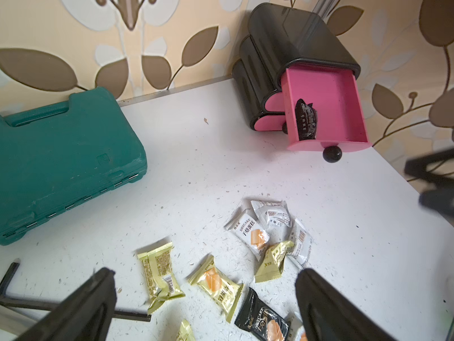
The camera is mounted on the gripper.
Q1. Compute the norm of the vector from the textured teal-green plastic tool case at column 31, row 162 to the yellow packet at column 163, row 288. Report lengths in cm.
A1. 25.9 cm

